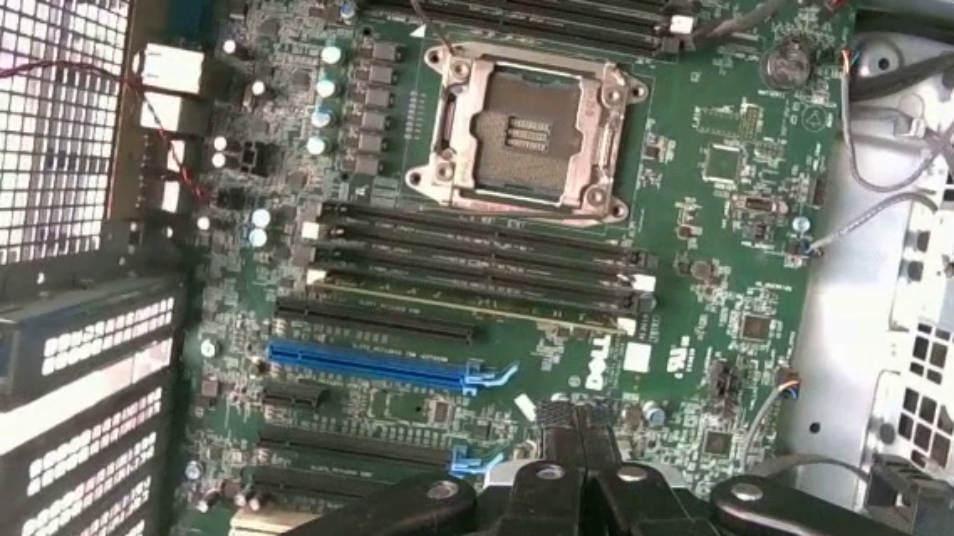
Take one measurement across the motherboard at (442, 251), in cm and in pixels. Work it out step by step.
Real size ≈ 28.9 cm
Opposite edges: (195, 215), (802, 305)
Size in the image = sqrt((802 - 195)^2 + (305 - 215)^2) = 614 px
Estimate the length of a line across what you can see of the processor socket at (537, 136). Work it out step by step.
Real size ≈ 8.4 cm
Opposite edges: (437, 121), (617, 149)
Size in the image = sqrt((617 - 437)^2 + (149 - 121)^2) = 182 px
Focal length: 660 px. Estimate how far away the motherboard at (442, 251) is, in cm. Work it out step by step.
Depth = focal length * real size / size in the image = 660 * 28.9 / 614 = 31.1 cm
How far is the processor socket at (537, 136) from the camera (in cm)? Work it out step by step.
Depth = focal length * real size / size in the image = 660 * 8.4 / 182 = 30.5 cm
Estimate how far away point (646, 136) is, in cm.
31.0
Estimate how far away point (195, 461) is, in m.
0.310
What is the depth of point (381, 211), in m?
0.304
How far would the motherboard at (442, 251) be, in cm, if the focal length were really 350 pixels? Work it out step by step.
Depth = focal length * real size / size in the image = 350 * 28.9 / 614 = 16.5 cm
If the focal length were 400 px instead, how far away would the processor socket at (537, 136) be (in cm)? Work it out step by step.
Depth = focal length * real size / size in the image = 400 * 8.4 / 182 = 18.5 cm
